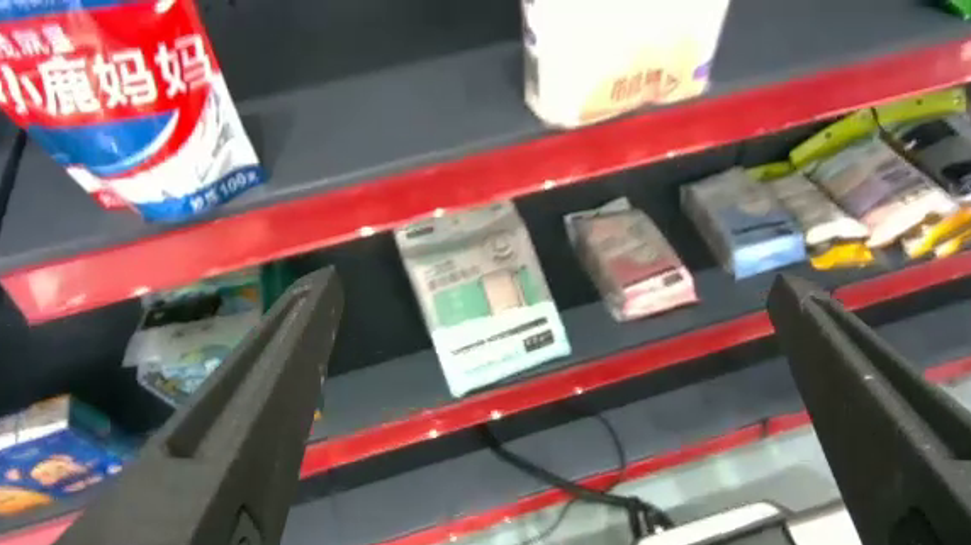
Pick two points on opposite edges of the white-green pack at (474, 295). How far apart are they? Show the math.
Actual span ≈ 16.4 cm
Edges: (424, 314), (542, 271)
Span in pixels = √((542 − 424)² + (314 − 271)²) = 126 px
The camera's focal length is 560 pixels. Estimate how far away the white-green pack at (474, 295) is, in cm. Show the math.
Distance from the camera = focal length × actual span / span in pixels = 560 × 16.4 / 126 = 72.9 cm
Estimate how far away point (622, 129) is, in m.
0.446
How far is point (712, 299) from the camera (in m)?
0.811
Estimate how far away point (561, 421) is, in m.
1.064
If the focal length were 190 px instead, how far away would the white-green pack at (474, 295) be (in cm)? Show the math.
Distance from the camera = focal length × actual span / span in pixels = 190 × 16.4 / 126 = 24.7 cm
